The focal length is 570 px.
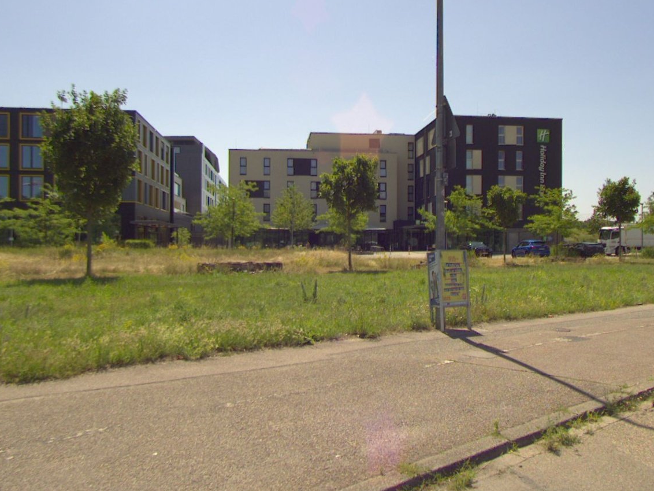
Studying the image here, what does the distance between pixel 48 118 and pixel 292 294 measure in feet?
38.3

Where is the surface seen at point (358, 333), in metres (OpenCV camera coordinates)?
(0.46, 1.25, 8.44)

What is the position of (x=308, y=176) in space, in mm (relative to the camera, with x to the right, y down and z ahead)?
(-2486, -9066, 77805)

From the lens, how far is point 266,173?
255ft

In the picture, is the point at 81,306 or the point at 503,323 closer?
the point at 503,323

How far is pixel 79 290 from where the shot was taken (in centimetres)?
1471

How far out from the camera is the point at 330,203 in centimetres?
2787

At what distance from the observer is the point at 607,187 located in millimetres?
40346

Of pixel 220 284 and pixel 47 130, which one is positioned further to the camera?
pixel 47 130

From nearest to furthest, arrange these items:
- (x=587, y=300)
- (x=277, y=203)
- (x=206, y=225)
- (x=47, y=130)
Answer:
(x=587, y=300) → (x=47, y=130) → (x=206, y=225) → (x=277, y=203)

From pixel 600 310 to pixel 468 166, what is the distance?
6000 cm

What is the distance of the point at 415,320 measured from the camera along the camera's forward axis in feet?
30.2

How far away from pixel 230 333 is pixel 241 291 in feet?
22.5

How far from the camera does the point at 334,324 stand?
27.9ft

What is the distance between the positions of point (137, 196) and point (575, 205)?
48.8 meters

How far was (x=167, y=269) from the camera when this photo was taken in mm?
22661

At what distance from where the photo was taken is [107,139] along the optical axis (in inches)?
762

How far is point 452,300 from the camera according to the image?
9.19 metres

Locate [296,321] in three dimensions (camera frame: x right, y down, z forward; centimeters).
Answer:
(-43, 106, 828)

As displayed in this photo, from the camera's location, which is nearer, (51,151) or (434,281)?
(434,281)

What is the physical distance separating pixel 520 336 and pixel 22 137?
6900 cm

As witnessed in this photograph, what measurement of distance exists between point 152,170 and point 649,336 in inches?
2948

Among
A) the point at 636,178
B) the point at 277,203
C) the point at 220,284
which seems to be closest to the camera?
the point at 220,284
